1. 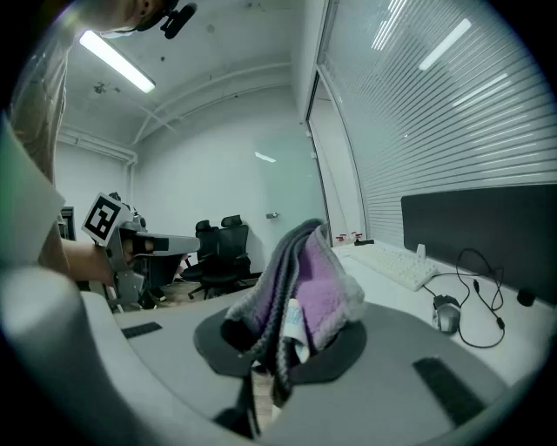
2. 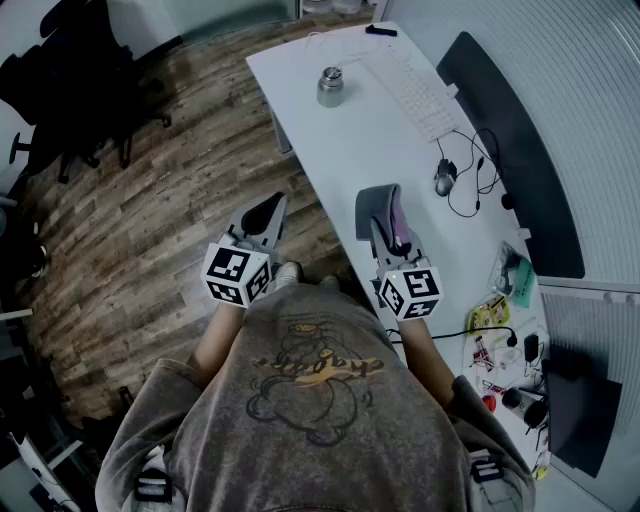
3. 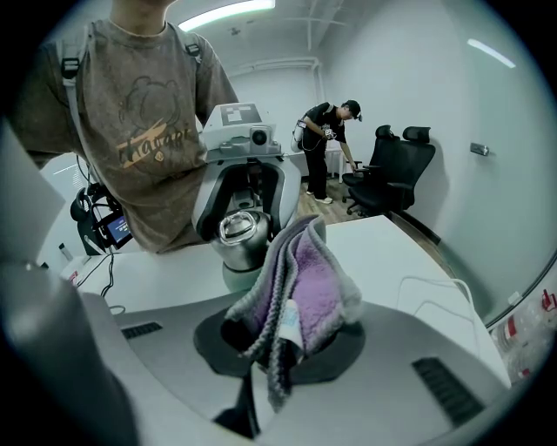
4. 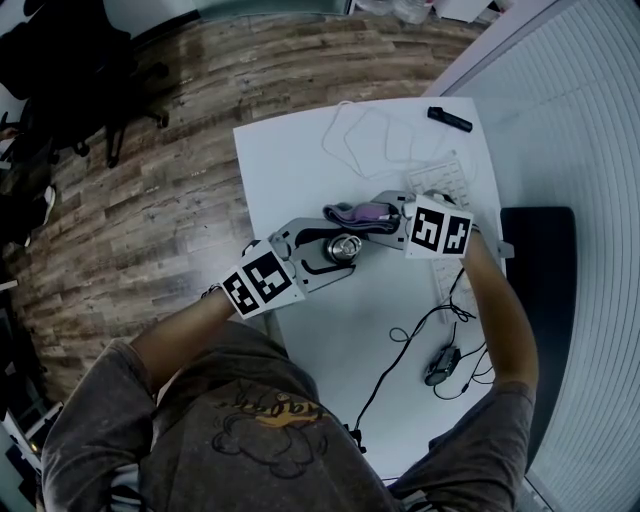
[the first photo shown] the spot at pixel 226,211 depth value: 208 centimeters
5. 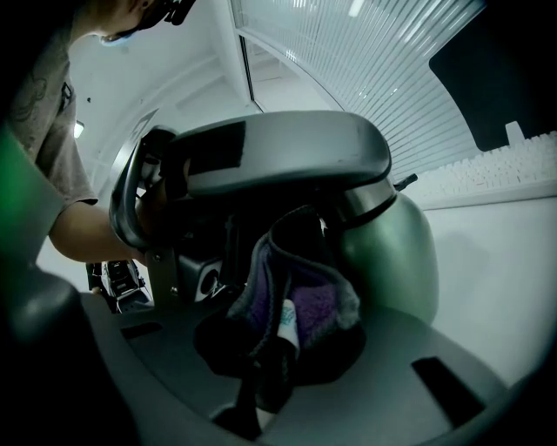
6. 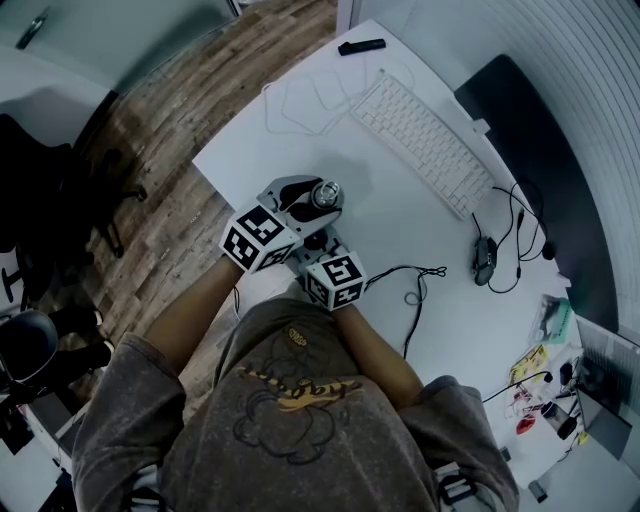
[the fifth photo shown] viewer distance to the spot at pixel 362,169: 4 centimeters
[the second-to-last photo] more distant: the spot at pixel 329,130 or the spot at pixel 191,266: The spot at pixel 191,266
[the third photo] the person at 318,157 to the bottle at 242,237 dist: 199 centimeters
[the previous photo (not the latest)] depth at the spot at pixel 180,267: 7 centimeters
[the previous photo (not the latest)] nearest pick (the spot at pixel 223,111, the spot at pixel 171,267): The spot at pixel 171,267
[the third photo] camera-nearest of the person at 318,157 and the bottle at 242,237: The bottle
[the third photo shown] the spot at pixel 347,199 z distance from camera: 212 centimeters
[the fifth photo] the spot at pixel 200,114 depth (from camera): 151 centimeters
